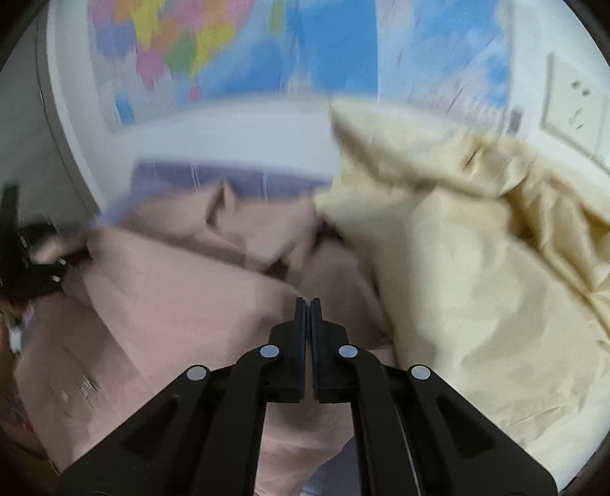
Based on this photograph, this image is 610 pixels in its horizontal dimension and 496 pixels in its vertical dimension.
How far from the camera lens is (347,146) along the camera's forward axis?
0.257 meters

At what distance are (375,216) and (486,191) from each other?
97mm

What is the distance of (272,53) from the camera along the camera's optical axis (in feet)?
0.687

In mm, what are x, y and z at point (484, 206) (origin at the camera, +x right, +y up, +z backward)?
(136, 35, -141)

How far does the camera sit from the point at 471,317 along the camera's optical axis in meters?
0.118

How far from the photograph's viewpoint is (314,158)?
303 millimetres

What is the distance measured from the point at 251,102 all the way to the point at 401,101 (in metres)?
0.199

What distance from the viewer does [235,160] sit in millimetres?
368

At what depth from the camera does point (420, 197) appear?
0.169 meters

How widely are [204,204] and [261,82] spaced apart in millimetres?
190

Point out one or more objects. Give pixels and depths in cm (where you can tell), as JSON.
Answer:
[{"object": "wall socket", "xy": [572, 102]}, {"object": "pink jacket", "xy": [171, 289]}, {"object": "cream garment", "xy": [476, 267], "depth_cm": 13.0}]

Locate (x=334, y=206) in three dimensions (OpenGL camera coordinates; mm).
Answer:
(29, 46, -237)

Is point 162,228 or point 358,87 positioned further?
point 162,228

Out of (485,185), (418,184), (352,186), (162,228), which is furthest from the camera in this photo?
(162,228)

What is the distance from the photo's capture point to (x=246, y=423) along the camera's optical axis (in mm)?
46

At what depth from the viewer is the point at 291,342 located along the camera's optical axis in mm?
86

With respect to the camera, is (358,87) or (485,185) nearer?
(485,185)

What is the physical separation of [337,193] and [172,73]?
0.373 m
